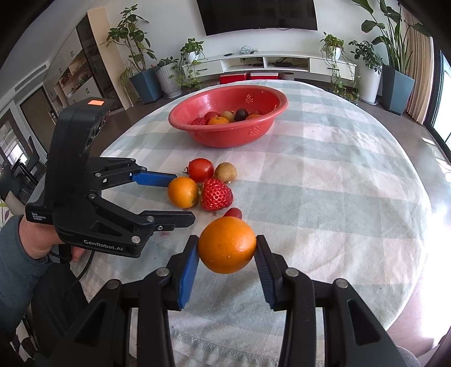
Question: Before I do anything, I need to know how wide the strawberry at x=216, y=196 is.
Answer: about 34 mm

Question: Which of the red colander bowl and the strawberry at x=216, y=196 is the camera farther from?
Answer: the red colander bowl

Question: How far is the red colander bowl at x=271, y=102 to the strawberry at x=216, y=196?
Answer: about 210 mm

